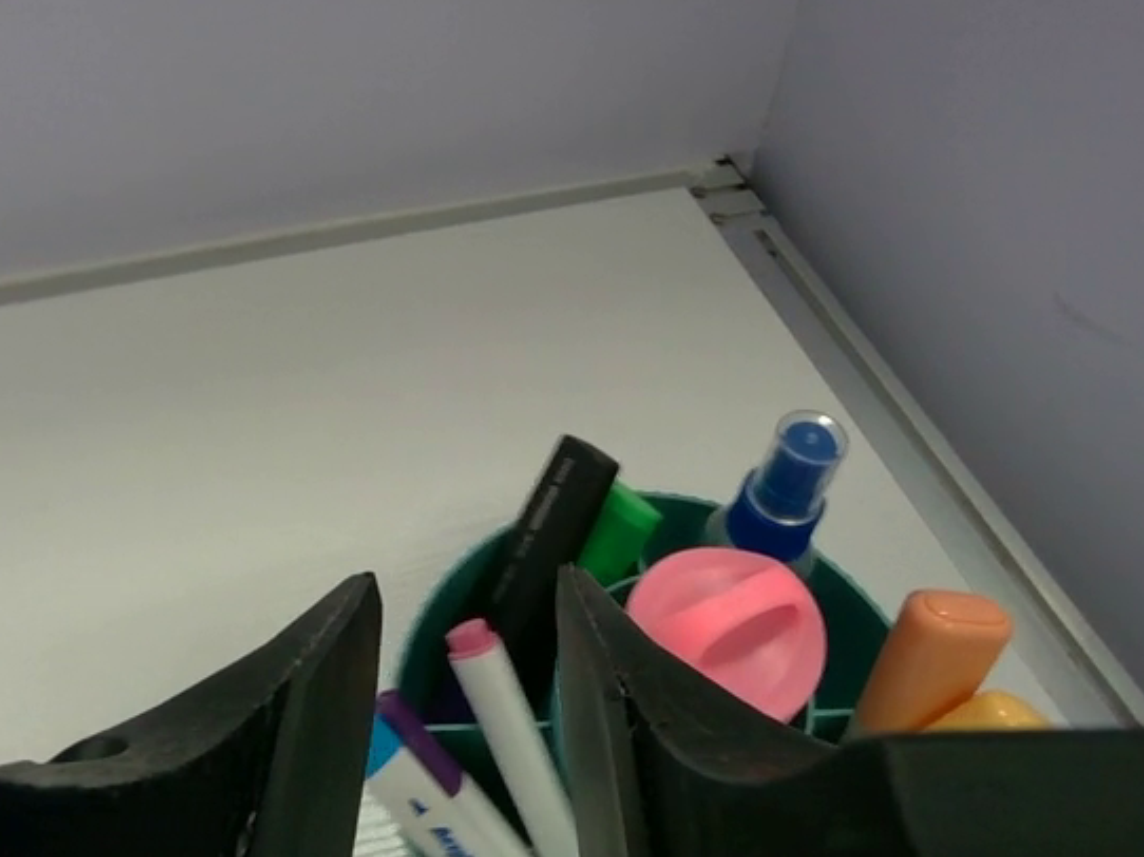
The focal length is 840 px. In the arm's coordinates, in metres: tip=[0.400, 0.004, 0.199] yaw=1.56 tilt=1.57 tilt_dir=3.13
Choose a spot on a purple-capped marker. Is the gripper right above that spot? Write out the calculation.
Purple-capped marker: at (433, 760)
Going straight down, the gripper lands at: (482, 775)
Error right in the picture ~ -0.012 m
Error up in the picture ~ -0.002 m
Picture right, in the arm's axes = (cos(yaw), sin(yaw)) = (cos(1.56), sin(1.56)) = (0.011, 1.000)
Picture up, in the arm's axes = (-sin(yaw), cos(yaw)) = (-1.000, 0.011)
Move = error right * picture right + error up * picture up = -0.012 * (0.011, 1.000) + (-0.002) * (-1.000, 0.011) = (0.002, -0.012) m
Goal = tip + move = (0.400, 0.004) + (0.002, -0.012) = (0.402, -0.008) m
Distance to move = sqrt(0.002**2 + (-0.012)**2) = 0.012 m
Lined up (within 0.02 m)? 0.012 < 0.02, so yes
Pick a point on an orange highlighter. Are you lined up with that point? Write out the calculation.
Orange highlighter: at (925, 657)
Going straight down, the gripper lands at: (482, 775)
Error right in the picture ~ 0.106 m
Error up in the picture ~ 0.012 m
Picture right, in the arm's axes = (cos(yaw), sin(yaw)) = (cos(1.56), sin(1.56)) = (0.011, 1.000)
Picture up, in the arm's axes = (-sin(yaw), cos(yaw)) = (-1.000, 0.011)
Move = error right * picture right + error up * picture up = 0.106 * (0.011, 1.000) + 0.012 * (-1.000, 0.011) = (-0.011, 0.106) m
Goal = tip + move = (0.400, 0.004) + (-0.011, 0.106) = (0.389, 0.110) m
Distance to move = sqrt((-0.011)**2 + 0.106**2) = 0.107 m
Lined up (within 0.02 m)? 0.107 >= 0.02, so no
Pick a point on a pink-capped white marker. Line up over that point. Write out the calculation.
Pink-capped white marker: at (513, 763)
Going straight down, the gripper lands at: (482, 775)
Error right in the picture ~ 0.008 m
Error up in the picture ~ -0.001 m
Picture right, in the arm's axes = (cos(yaw), sin(yaw)) = (cos(1.56), sin(1.56)) = (0.011, 1.000)
Picture up, in the arm's axes = (-sin(yaw), cos(yaw)) = (-1.000, 0.011)
Move = error right * picture right + error up * picture up = 0.008 * (0.011, 1.000) + (-0.001) * (-1.000, 0.011) = (0.001, 0.008) m
Goal = tip + move = (0.400, 0.004) + (0.001, 0.008) = (0.401, 0.012) m
Distance to move = sqrt(0.001**2 + 0.008**2) = 0.008 m
Lined up before moving (within 0.02 m)? 0.008 < 0.02, so yes
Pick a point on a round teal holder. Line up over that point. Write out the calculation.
Round teal holder: at (843, 604)
Going straight down, the gripper lands at: (482, 775)
Error right in the picture ~ 0.109 m
Error up in the picture ~ 0.052 m
Picture right, in the arm's axes = (cos(yaw), sin(yaw)) = (cos(1.56), sin(1.56)) = (0.011, 1.000)
Picture up, in the arm's axes = (-sin(yaw), cos(yaw)) = (-1.000, 0.011)
Move = error right * picture right + error up * picture up = 0.109 * (0.011, 1.000) + 0.052 * (-1.000, 0.011) = (-0.051, 0.110) m
Goal = tip + move = (0.400, 0.004) + (-0.051, 0.110) = (0.349, 0.114) m
Distance to move = sqrt((-0.051)**2 + 0.110**2) = 0.121 m
Lined up before moving (within 0.02 m)? 0.121 >= 0.02, so no
